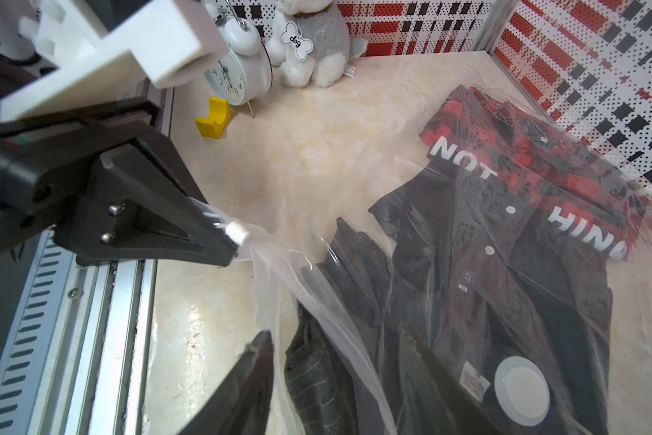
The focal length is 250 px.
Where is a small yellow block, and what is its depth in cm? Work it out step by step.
Pixel: (212, 118)
Opposite edges: (203, 136), (225, 99)
Apparent size = sqrt((225 - 203)^2 + (136 - 99)^2) = 43 px
Actual size ≈ 6.9 cm
Depth = focal length * actual size / apparent size = 250 * 6.9 / 43 = 40.1 cm
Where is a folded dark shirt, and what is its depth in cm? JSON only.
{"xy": [478, 277], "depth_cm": 30.6}
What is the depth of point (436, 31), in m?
0.612
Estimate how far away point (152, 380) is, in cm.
25.9
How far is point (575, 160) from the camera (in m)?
0.472
